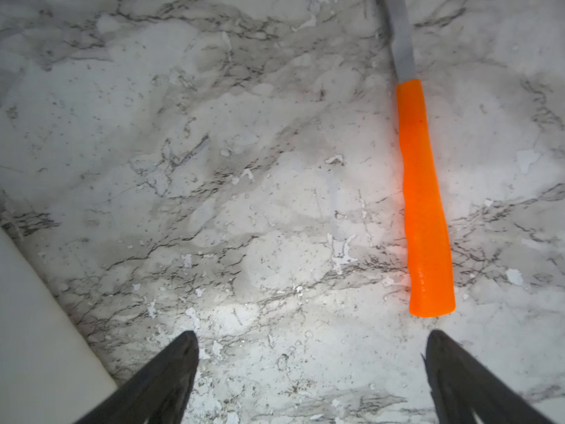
Query: How much further away from here is point (364, 375) than point (460, 36)? Give it in cm.
Result: approximately 5.9 cm
Query: How far is point (34, 396) from where the picture was taken? Give it in cm.
Result: approximately 17.4 cm
Query: From this vantage point, how far off is point (355, 42)? Give it in cm.
Result: approximately 14.3 cm
Query: How far from the camera would you say point (382, 234) is? Give it in cm.
Result: approximately 16.5 cm
Query: Compare point (299, 394) with point (245, 206): which one is closer to the camera?
Result: point (245, 206)
Query: Judging from the image, how far is point (299, 394) from point (382, 234)? Give it in cm.
Result: approximately 14.9 cm
